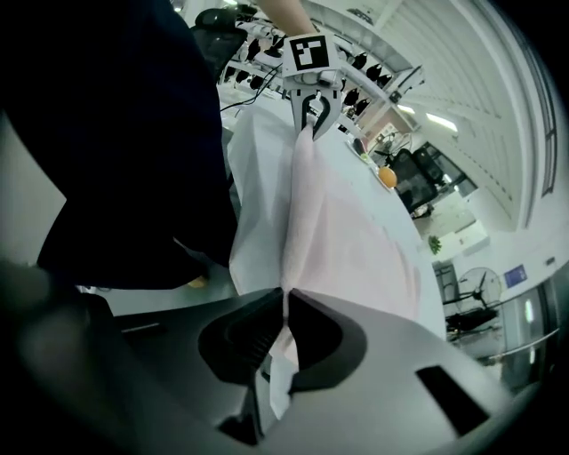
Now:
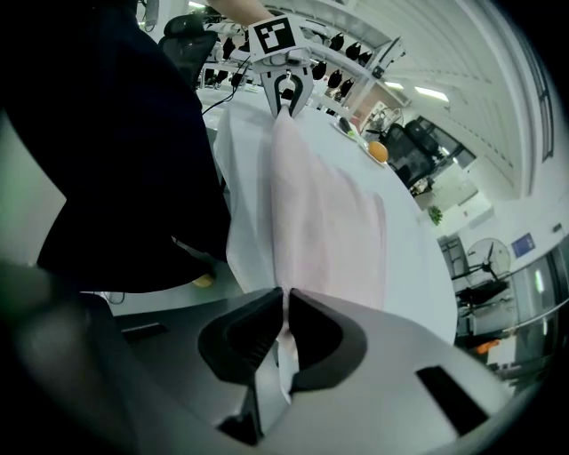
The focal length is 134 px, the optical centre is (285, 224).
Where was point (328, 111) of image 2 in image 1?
[340, 127]
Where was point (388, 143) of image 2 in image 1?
[394, 166]
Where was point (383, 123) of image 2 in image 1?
[391, 146]
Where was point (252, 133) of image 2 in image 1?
[272, 143]
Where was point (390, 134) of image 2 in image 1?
[398, 158]
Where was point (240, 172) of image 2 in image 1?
[262, 185]
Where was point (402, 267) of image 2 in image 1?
[400, 293]
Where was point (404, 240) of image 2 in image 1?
[404, 267]
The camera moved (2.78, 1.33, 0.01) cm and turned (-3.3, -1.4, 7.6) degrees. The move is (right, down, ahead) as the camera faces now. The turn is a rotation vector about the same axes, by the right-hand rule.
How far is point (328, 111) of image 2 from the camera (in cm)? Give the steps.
Match in image 1: (340, 127)
Lens distortion: too large to triangulate
Depth by eye ~ 138.6 cm
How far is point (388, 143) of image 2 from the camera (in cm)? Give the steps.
Match in image 1: (394, 166)
Lens distortion: too large to triangulate
Depth by eye ~ 86.7 cm
